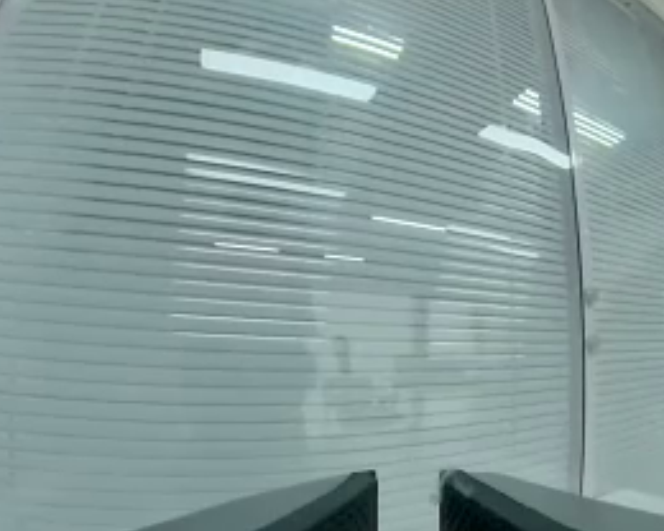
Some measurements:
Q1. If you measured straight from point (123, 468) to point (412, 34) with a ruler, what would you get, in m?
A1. It comes to 0.832 m.

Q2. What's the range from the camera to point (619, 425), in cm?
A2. Close to 63.0 cm.

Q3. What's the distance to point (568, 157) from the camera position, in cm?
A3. That's 72.3 cm.

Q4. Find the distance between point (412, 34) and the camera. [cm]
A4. It's 66.5 cm away.

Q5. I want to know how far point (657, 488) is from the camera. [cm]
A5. Maybe 63.4 cm.

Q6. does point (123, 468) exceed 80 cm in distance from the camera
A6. no

